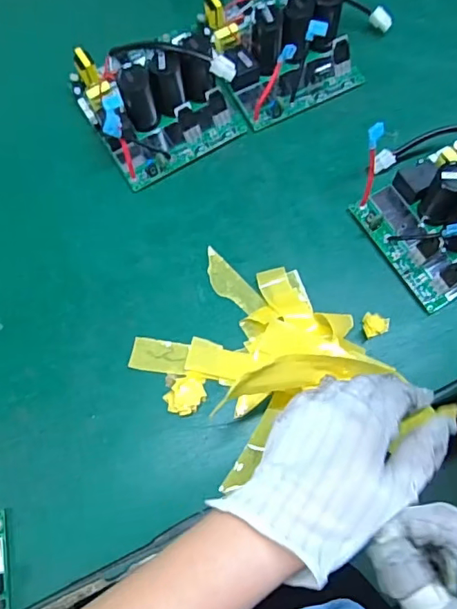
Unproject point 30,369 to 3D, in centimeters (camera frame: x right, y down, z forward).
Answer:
(-16.7, 5.7, 44.6)

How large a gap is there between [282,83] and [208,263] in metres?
0.193

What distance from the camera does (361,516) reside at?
0.854 feet

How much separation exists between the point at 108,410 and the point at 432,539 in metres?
0.274

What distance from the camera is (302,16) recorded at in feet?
1.643

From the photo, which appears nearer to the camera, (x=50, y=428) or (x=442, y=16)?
(x=50, y=428)

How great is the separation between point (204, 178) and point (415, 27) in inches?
10.76

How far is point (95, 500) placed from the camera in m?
0.402

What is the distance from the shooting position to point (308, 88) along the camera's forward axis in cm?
53.3

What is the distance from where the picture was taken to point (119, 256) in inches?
18.88

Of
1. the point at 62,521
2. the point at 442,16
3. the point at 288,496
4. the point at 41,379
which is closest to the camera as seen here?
the point at 288,496

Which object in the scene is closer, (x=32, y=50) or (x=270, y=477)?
(x=270, y=477)

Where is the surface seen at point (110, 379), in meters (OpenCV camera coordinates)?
(-0.098, 0.064, 0.438)

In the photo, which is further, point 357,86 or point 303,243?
point 357,86

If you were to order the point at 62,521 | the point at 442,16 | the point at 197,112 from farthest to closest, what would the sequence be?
1. the point at 442,16
2. the point at 197,112
3. the point at 62,521

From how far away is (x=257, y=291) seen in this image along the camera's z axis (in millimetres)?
459

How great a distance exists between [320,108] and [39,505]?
17.19 inches

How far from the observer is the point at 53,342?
453 millimetres

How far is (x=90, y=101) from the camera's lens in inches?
20.65

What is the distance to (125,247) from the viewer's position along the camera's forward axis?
48.3cm

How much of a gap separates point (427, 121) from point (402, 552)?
1.370ft

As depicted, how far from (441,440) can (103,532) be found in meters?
0.264

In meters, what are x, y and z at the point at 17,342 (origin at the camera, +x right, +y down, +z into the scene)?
(-0.181, 0.035, 0.455)
